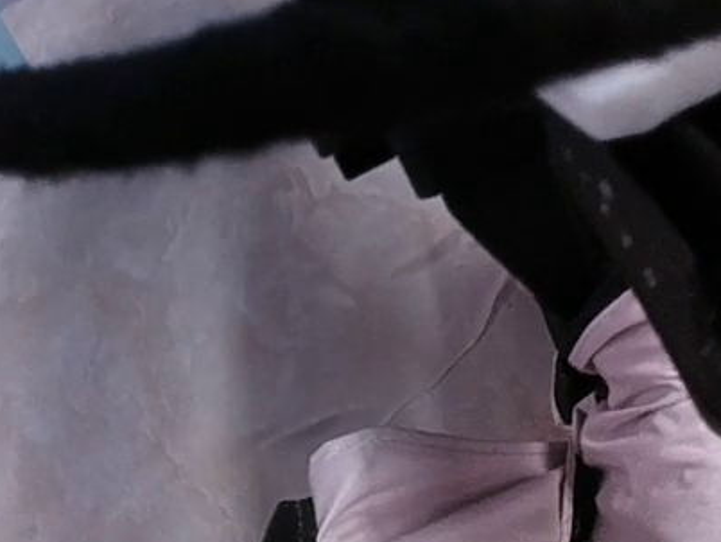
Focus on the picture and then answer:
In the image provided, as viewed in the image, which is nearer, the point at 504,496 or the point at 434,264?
the point at 504,496

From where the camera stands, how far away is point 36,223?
1.001 ft

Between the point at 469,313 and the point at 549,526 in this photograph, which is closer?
the point at 549,526

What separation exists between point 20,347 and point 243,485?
0.437ft

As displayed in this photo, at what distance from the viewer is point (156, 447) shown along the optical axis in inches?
8.36

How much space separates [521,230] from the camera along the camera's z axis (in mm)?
113

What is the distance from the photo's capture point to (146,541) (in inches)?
7.55

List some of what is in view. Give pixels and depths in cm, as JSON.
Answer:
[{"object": "umbrella", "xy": [485, 489], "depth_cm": 13.1}]

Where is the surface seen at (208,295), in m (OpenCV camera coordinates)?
(-0.060, 0.010, 0.246)

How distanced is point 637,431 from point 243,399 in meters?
0.142

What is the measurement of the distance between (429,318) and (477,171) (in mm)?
115

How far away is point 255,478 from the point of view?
0.647ft

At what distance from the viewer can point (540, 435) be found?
0.182 metres

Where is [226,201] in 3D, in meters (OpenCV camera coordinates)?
(-0.059, -0.030, 0.274)

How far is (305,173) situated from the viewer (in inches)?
10.71

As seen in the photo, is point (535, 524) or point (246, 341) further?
point (246, 341)

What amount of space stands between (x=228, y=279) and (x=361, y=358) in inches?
2.68

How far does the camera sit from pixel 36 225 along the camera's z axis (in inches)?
11.97
